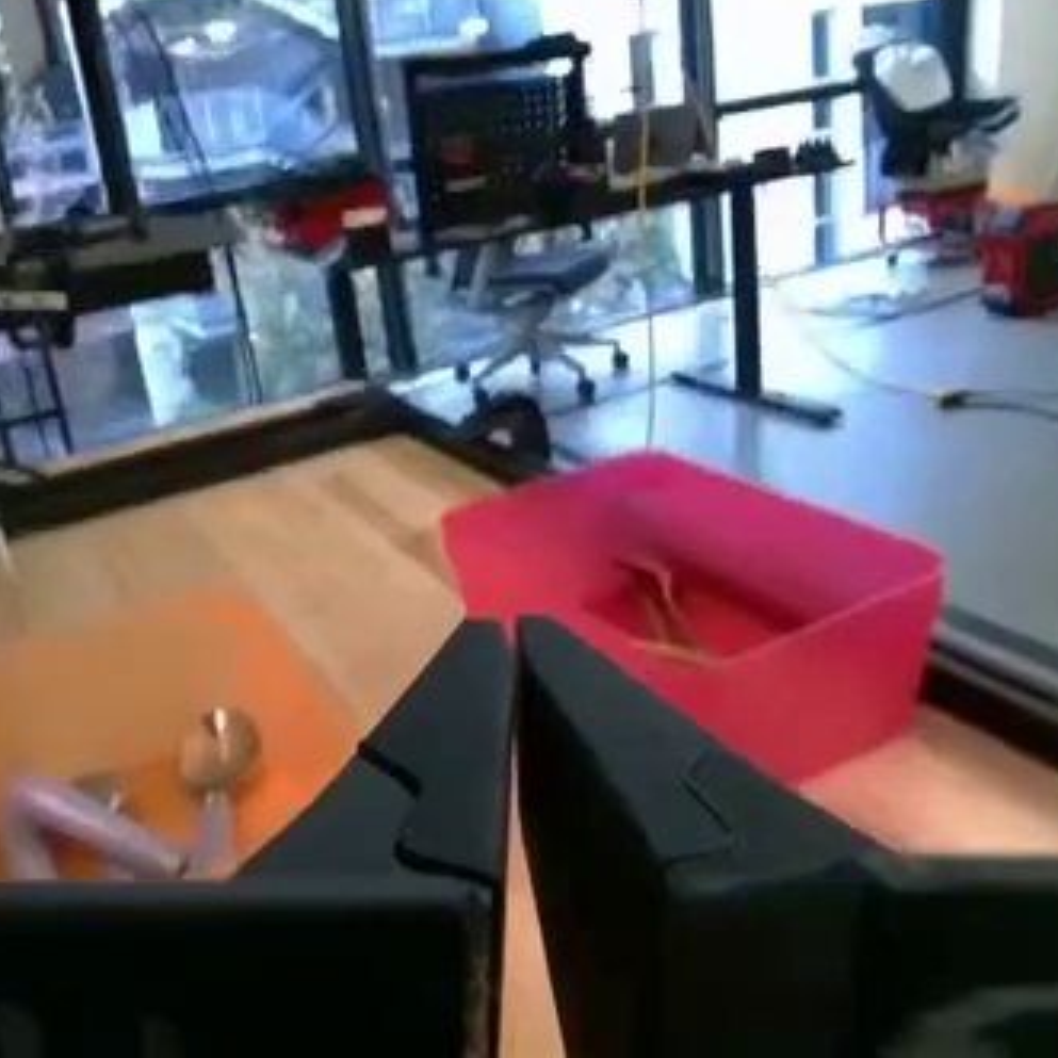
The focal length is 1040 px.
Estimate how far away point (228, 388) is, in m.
3.721
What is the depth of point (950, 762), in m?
0.366
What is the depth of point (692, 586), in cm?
50.5
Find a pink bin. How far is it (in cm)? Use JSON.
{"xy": [807, 592], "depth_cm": 43.6}
